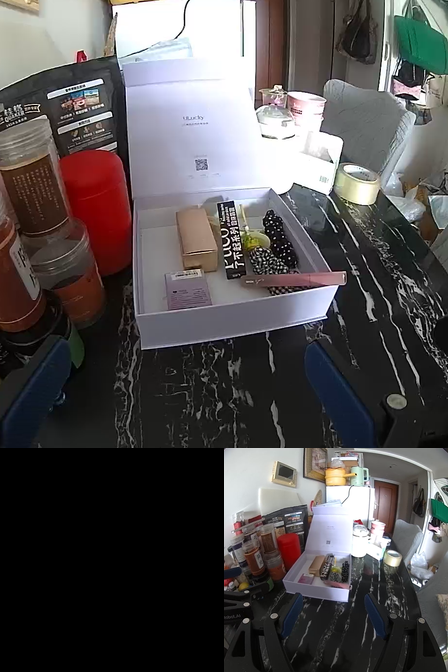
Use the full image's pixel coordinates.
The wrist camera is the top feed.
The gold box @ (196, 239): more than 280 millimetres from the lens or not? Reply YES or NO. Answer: YES
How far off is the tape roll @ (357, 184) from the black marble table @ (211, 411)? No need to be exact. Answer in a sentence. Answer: It's about 498 millimetres.
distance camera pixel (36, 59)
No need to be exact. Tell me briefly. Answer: Estimated at 454 millimetres.
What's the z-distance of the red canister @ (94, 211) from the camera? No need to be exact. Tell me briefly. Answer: Roughly 321 millimetres.
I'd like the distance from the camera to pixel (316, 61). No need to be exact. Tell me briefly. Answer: Somewhere near 2897 millimetres.
